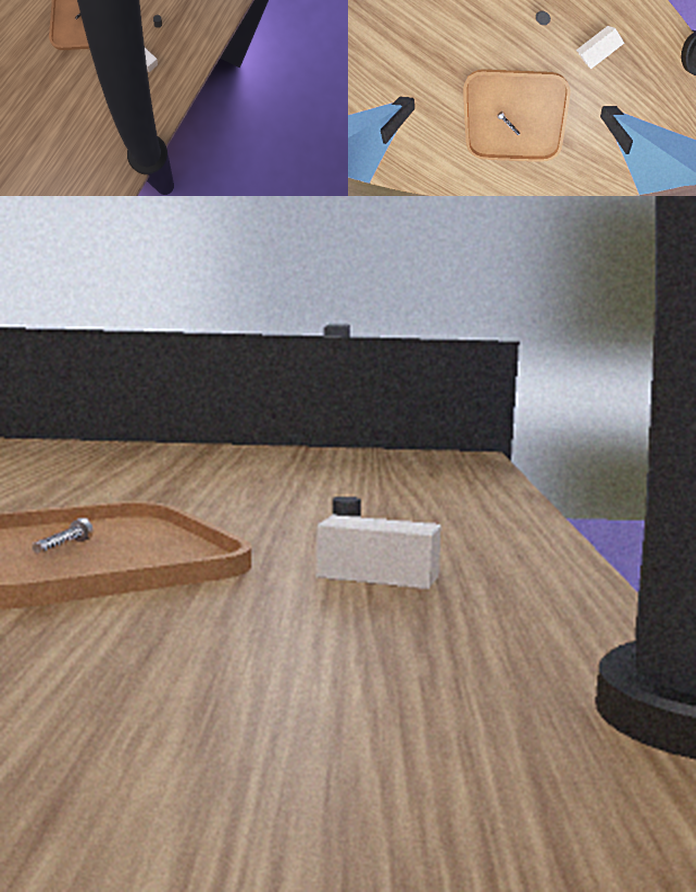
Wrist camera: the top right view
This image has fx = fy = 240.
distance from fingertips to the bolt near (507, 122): 31.6cm
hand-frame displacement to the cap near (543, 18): 4.9cm right, then 2.7cm up, then 25.4cm forward
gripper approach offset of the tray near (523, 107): 28.4cm
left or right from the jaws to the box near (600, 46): right
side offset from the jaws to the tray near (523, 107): 2.2cm right
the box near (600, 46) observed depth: 35.7cm
